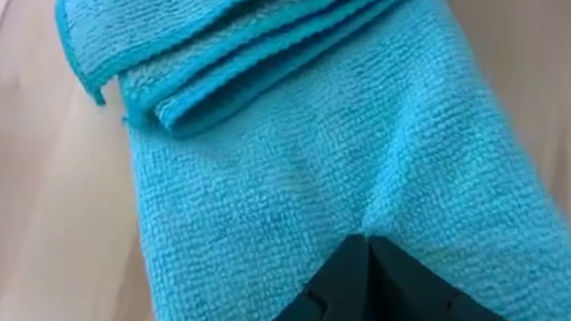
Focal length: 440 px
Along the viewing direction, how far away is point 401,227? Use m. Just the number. 0.101
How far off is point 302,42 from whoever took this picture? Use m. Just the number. 0.125
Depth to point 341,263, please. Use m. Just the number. 0.087
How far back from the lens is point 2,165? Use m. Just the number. 0.166
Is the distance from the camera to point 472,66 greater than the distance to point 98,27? nope
